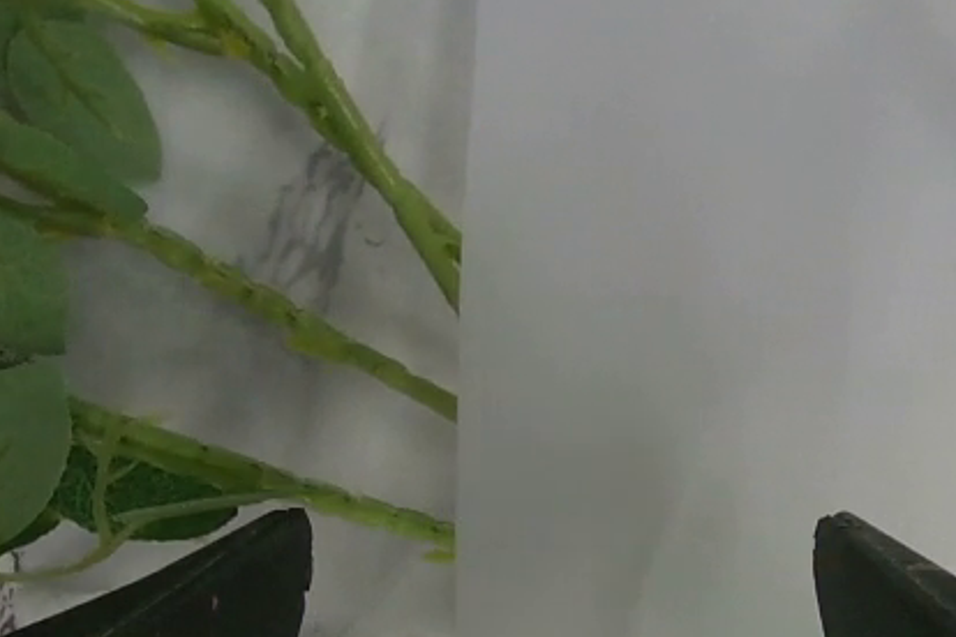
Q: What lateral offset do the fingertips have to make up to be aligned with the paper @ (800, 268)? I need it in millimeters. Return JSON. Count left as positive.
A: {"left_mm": -52}
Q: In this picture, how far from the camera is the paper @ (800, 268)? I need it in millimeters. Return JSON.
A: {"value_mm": 203}
